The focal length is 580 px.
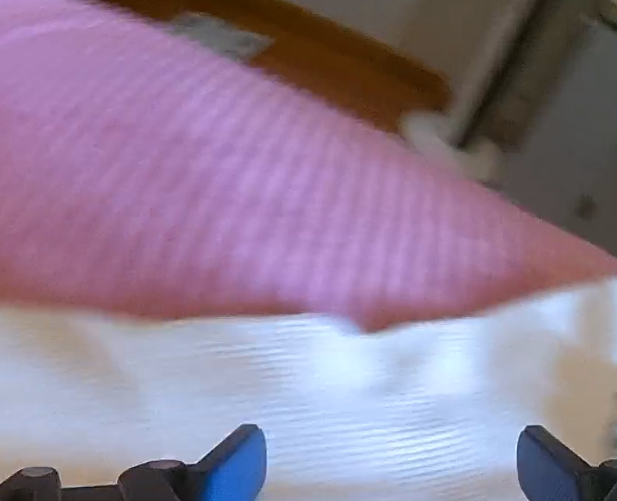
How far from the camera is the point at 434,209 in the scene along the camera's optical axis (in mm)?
352

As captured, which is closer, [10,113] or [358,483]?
[358,483]

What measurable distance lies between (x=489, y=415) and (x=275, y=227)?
141 mm

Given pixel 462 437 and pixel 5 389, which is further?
pixel 462 437

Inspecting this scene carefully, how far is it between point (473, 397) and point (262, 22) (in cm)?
168.6

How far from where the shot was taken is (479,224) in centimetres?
35.4

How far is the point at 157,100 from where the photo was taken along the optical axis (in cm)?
34.7

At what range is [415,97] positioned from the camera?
64.46 inches

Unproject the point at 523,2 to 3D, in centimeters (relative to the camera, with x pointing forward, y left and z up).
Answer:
(118.5, -47.2, 58.0)

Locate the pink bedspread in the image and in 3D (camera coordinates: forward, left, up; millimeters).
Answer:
[36, 132], at (299, 155, 68)

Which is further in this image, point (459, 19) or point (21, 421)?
point (459, 19)

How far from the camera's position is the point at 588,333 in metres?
0.268

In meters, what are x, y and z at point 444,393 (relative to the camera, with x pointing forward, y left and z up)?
(0.224, -0.054, -0.058)

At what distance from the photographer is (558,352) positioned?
25.6 cm

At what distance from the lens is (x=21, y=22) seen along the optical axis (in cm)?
37.6

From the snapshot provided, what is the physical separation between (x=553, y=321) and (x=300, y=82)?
1335 mm

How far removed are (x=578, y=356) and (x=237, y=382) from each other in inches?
6.52

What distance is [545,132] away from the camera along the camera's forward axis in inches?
45.86
